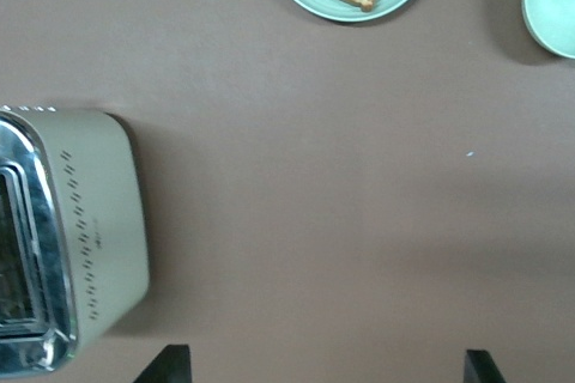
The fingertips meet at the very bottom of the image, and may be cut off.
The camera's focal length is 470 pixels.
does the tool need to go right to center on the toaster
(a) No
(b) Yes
(a)
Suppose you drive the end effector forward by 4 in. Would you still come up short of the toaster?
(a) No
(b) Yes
(b)
